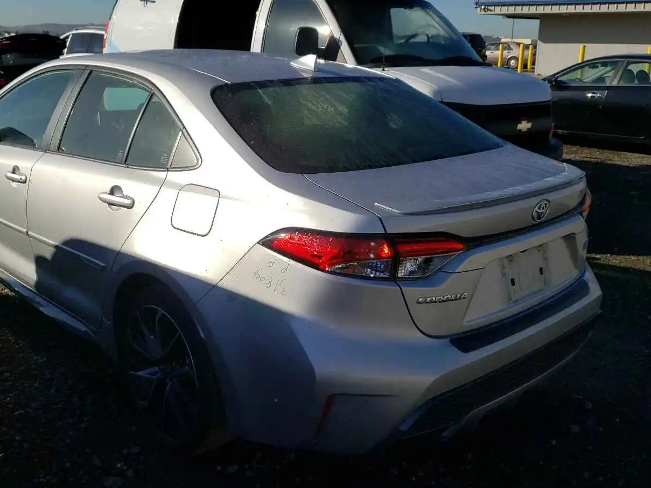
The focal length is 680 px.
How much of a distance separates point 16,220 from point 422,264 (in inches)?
99.3

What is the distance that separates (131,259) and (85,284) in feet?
1.73

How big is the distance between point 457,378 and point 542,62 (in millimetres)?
24662

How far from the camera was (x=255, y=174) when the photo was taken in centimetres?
248

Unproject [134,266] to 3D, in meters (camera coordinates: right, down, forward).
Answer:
(-0.79, 0.09, 2.78)

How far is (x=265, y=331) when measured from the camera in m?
2.30

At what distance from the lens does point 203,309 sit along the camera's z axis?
2.47 meters

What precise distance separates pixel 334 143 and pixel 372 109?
499mm

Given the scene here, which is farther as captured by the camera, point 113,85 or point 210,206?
point 113,85

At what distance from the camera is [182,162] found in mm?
2762

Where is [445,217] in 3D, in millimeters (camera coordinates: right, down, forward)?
(399, -90, 2276)

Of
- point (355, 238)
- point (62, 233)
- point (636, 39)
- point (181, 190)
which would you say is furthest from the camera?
point (636, 39)

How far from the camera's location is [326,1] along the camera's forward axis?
6230mm

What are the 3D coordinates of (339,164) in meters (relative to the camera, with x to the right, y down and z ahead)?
(0.05, -0.31, 2.62)

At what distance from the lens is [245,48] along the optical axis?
310 inches

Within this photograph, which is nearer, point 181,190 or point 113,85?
point 181,190

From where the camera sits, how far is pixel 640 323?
4.33 m

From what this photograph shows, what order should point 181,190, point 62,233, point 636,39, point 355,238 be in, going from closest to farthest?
1. point 355,238
2. point 181,190
3. point 62,233
4. point 636,39

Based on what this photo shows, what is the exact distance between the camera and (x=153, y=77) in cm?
307

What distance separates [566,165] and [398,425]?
1.54m

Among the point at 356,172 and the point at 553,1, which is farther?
the point at 553,1

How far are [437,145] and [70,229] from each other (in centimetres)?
178

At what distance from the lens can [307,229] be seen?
2.25 m
